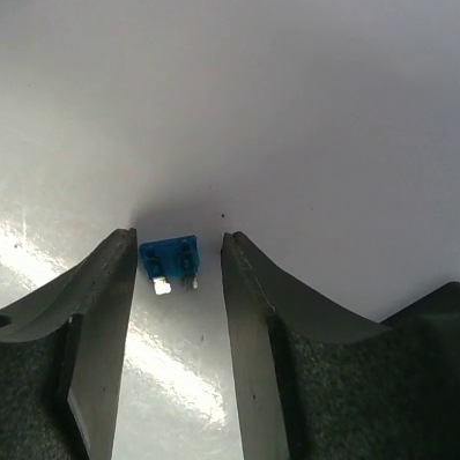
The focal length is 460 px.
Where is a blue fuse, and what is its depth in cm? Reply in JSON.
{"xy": [172, 258], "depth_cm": 15.2}
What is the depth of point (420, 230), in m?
0.151
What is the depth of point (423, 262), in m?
0.153
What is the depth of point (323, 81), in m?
0.144
